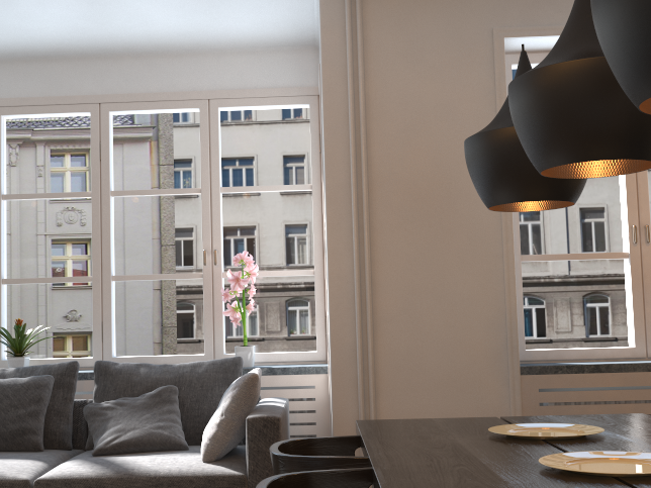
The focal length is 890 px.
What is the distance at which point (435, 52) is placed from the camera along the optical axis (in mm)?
4648

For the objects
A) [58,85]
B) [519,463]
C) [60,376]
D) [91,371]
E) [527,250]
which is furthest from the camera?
[527,250]

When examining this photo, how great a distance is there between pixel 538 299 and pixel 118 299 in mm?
27332

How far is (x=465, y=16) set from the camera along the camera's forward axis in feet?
15.3

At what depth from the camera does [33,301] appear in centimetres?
6005

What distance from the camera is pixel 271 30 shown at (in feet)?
17.4

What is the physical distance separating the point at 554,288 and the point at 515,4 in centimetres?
4788

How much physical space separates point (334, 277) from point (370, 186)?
501 millimetres

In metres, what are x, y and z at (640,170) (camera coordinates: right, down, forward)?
(0.80, -0.19, 2.30)

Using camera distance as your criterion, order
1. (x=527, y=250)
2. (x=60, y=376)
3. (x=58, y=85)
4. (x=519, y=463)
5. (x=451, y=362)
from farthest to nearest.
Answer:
(x=527, y=250) > (x=58, y=85) > (x=60, y=376) > (x=451, y=362) > (x=519, y=463)

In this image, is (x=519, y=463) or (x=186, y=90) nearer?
(x=519, y=463)

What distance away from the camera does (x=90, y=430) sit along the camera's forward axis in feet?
14.9

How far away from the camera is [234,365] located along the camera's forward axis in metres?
4.85

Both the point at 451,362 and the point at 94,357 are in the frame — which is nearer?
the point at 451,362

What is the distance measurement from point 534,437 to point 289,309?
56614mm

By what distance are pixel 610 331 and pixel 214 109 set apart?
4747cm

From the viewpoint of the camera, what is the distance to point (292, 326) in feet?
193

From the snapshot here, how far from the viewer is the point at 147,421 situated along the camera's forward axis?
4474 mm

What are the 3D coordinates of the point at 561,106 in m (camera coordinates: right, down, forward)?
(0.55, -0.32, 2.11)

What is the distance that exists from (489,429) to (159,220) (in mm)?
58380

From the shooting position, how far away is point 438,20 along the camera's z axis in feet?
15.3

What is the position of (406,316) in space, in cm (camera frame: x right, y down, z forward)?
(41, 37, 453)

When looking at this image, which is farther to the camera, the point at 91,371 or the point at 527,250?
the point at 527,250
